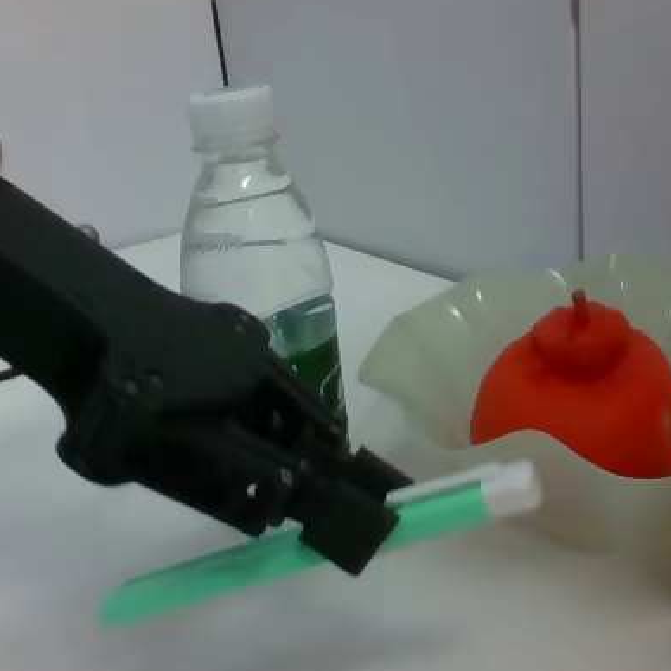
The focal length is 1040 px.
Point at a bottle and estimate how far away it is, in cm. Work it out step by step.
Location: (256, 263)
Endpoints: (180, 274), (326, 259)
Size in pixels = sqrt((326 - 180)**2 + (274 - 259)**2) = 147 px
True size ~ 5.7 cm
Depth = focal length * true size / size in pixels = 1040 * 5.7 / 147 = 40.3 cm
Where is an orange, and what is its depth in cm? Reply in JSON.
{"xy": [578, 393], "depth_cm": 41.5}
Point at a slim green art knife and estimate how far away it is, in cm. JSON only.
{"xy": [185, 581], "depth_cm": 32.8}
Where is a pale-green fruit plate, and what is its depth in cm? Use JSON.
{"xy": [445, 348], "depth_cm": 49.3}
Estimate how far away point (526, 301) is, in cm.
51.4
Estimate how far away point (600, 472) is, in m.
0.349
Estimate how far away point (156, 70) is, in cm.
86.9
